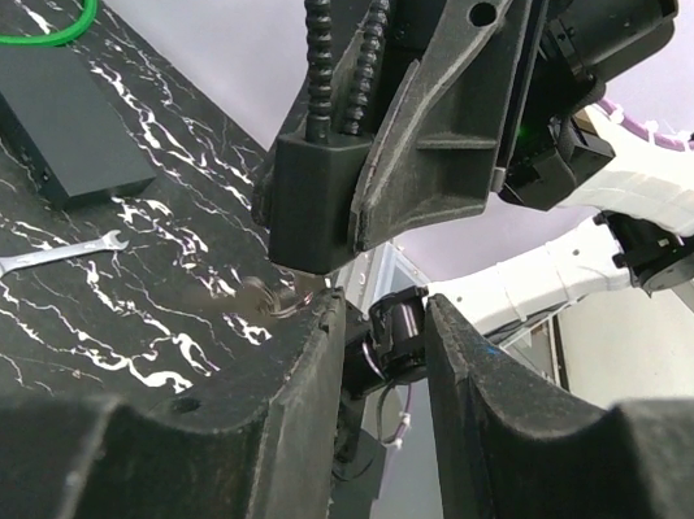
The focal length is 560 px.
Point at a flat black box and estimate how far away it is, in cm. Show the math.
Location: (64, 127)
Edge pixels: (10, 46), (107, 201)
Size in pixels = √((107 - 10)² + (201 - 46)²) = 183 px
Real size ≈ 16.6 cm
Depth = focal length × real size / size in pixels = 560 × 16.6 / 183 = 50.8 cm
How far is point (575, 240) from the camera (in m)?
0.54
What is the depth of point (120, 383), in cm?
45.2
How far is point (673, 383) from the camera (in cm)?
271.7
